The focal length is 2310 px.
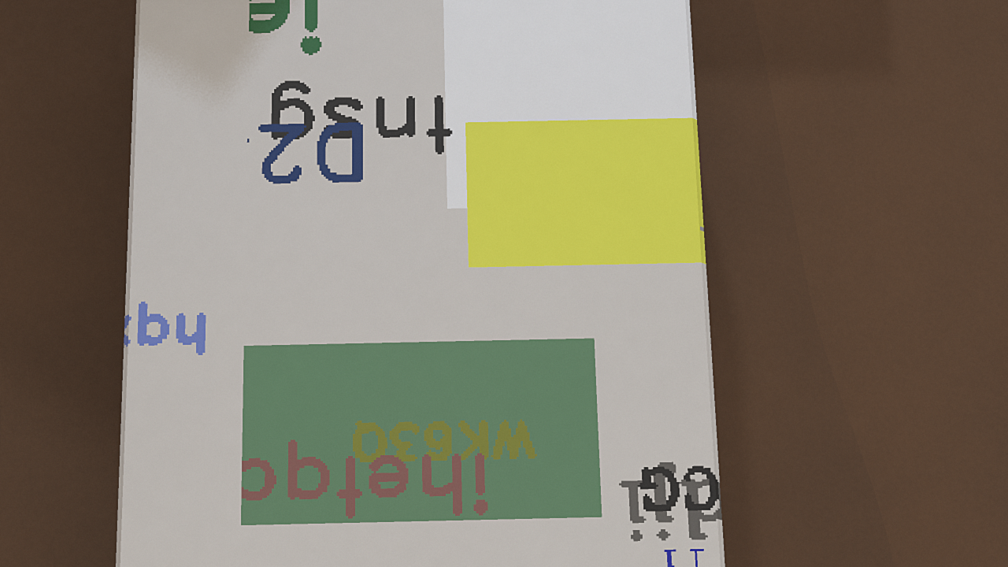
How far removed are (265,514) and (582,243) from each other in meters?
0.069

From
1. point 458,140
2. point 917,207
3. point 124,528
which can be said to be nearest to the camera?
point 124,528

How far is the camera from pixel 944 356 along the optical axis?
1.373ft

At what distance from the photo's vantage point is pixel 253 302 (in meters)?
0.379

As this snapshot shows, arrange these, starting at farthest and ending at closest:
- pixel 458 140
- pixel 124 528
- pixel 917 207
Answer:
pixel 917 207, pixel 458 140, pixel 124 528

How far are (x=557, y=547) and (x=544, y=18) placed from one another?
94 mm

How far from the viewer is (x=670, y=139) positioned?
1.280 feet

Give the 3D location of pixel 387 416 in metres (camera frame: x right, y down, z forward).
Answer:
(-0.019, 0.021, 0.372)

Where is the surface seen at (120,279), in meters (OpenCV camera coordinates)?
(-0.070, -0.001, 0.422)

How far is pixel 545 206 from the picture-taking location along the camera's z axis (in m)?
0.385

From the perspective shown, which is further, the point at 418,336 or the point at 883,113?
the point at 883,113

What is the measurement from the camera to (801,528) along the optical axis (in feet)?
1.333

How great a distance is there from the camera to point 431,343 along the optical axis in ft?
1.234

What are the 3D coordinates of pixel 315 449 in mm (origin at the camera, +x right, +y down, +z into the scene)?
(-30, 26, 369)

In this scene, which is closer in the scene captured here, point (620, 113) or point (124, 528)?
point (124, 528)

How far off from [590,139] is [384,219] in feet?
0.123

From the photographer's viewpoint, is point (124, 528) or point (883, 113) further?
point (883, 113)

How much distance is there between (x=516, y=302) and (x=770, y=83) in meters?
0.087

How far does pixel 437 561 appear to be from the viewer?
36.3 centimetres

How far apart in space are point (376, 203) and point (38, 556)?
0.286 feet

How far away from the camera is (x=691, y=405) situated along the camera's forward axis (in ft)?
1.223

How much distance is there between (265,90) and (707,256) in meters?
0.089

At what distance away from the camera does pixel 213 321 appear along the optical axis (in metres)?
0.377
